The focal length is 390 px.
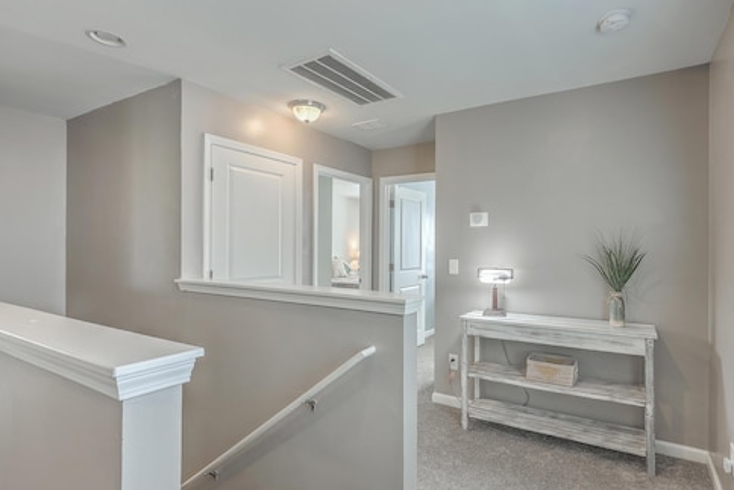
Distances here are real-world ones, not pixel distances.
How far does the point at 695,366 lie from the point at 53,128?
555 cm

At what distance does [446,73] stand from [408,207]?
104 inches

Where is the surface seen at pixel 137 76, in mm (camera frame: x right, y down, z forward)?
(-1586, -1179, 2920)

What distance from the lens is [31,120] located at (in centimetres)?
382

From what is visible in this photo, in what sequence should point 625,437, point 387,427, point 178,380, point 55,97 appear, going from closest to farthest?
point 178,380 → point 387,427 → point 625,437 → point 55,97

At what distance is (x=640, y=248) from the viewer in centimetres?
248

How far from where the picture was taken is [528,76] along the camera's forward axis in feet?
8.37

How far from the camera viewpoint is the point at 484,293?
3126mm

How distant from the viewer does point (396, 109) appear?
3.28 m

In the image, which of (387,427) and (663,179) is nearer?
(387,427)

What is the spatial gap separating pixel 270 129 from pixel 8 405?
2.67m

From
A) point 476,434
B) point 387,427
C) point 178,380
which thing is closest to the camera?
point 178,380

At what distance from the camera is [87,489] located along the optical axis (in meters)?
1.02

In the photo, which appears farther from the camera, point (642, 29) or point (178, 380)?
point (642, 29)

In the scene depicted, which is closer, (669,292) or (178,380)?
(178,380)

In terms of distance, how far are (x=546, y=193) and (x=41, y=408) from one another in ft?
9.63

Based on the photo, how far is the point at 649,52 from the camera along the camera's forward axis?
85.1 inches

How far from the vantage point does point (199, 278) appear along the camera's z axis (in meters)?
2.97

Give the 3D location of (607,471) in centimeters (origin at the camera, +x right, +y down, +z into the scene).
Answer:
(145, 135, 223)

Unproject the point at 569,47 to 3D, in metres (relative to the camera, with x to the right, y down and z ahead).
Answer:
(1.17, -1.13, 2.17)

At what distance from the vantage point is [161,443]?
3.22 feet

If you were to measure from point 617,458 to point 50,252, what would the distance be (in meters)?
4.93

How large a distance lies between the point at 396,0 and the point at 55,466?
6.91 ft
